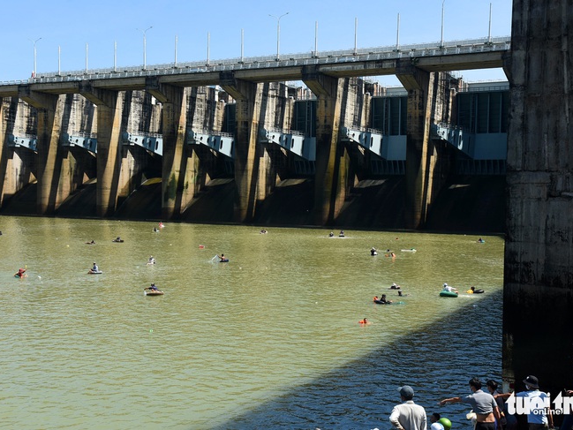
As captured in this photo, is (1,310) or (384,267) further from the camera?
(384,267)

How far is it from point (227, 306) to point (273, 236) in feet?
127

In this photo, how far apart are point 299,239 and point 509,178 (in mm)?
47026

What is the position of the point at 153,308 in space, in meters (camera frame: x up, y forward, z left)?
(-4.34, 33.27, 6.19)

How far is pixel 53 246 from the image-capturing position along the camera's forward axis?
61.1m

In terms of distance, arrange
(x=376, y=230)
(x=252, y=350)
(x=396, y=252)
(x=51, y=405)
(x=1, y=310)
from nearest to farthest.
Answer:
(x=51, y=405), (x=252, y=350), (x=1, y=310), (x=396, y=252), (x=376, y=230)

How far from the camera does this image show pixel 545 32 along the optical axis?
2208cm

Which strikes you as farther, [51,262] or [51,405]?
[51,262]

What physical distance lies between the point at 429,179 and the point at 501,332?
51913 mm

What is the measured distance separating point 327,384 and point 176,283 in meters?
20.9

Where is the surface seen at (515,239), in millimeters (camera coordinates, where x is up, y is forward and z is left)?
(-757, 22083, -7000)

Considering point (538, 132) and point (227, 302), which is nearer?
point (538, 132)

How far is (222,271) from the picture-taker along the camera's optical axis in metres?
46.5

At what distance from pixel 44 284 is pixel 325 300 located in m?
16.1

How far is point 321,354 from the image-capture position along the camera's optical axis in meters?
25.0

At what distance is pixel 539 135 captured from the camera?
71.0 ft

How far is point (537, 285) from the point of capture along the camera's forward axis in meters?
21.8

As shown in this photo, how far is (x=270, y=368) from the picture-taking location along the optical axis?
23.3 m

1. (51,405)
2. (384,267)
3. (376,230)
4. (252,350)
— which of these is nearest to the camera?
(51,405)

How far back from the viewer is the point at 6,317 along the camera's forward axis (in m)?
30.8

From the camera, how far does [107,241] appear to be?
217 ft

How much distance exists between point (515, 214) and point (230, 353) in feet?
34.8

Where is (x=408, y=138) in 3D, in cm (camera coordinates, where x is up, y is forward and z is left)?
(836, 7841, -1326)
